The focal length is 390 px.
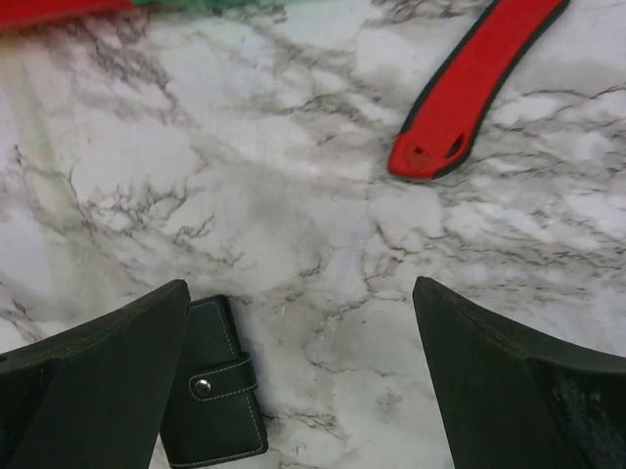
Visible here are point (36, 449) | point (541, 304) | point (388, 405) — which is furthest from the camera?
point (388, 405)

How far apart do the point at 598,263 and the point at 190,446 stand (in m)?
0.268

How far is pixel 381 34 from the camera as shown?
0.227 meters

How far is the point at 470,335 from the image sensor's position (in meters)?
0.094

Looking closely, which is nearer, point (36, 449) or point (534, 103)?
point (36, 449)

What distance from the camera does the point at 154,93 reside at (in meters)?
0.261

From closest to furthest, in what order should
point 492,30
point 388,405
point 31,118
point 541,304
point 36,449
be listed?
point 36,449, point 492,30, point 541,304, point 388,405, point 31,118

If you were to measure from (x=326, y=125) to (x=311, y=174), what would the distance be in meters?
0.031

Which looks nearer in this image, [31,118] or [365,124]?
[365,124]

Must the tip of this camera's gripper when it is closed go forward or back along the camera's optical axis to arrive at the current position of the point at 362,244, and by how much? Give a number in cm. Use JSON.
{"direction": "forward", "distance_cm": 8.8}

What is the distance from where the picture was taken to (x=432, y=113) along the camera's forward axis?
203 millimetres

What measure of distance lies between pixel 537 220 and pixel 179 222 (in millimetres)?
223

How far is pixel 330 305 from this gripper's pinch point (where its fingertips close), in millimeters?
98

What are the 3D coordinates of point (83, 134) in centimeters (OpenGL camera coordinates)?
(-16.7, 7.4, -27.4)

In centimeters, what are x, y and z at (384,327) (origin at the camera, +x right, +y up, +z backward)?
(4.3, -5.6, -23.7)

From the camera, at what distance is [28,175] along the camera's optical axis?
11.29 inches

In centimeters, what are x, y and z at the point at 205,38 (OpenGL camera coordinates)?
(-7.2, 13.0, -25.0)

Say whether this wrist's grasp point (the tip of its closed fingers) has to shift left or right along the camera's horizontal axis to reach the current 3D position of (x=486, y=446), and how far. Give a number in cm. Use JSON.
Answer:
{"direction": "right", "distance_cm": 4.5}

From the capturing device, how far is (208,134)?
0.833ft

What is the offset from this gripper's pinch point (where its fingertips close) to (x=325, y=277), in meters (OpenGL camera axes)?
(0.012, -0.006, -0.094)

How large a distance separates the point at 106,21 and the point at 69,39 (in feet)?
0.104

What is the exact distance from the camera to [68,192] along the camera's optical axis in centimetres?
28.0

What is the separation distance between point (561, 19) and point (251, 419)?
29.2 centimetres

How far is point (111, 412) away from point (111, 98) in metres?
0.245

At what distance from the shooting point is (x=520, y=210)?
0.710ft

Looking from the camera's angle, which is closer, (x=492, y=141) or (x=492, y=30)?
(x=492, y=30)

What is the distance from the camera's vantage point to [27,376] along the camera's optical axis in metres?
0.065
